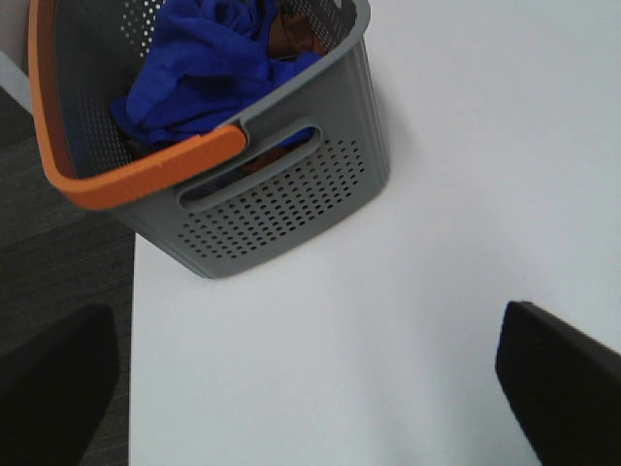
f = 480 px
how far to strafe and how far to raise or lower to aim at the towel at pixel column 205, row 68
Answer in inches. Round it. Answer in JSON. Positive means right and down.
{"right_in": -4, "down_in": -1}

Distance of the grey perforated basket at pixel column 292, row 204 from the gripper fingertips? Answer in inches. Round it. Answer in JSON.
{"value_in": 12}

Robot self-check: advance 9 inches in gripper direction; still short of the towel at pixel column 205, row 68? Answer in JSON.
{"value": true}

